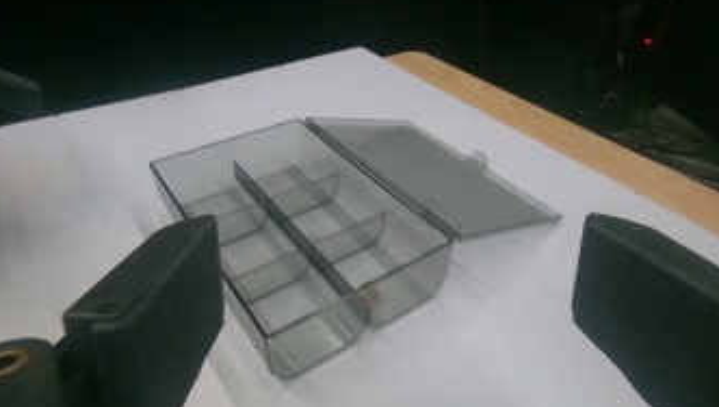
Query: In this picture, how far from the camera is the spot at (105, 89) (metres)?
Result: 0.686
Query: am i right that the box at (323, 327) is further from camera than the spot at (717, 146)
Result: No.
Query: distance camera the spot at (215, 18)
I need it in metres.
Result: 0.780
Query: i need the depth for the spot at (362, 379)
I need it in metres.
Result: 0.252
